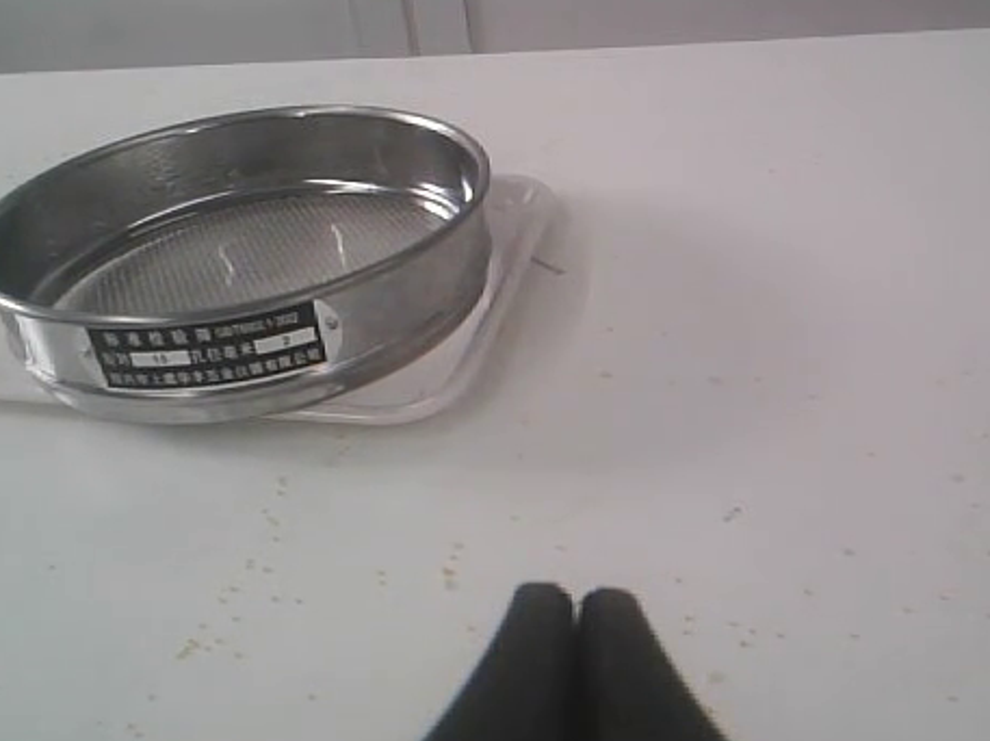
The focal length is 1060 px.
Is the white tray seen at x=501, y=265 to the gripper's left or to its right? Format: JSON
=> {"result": "left"}
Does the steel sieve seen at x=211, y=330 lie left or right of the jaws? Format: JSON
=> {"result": "left"}
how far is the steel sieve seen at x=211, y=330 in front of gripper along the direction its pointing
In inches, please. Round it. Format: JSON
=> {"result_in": 10}
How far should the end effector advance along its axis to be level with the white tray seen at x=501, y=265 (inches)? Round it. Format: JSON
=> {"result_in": 14}
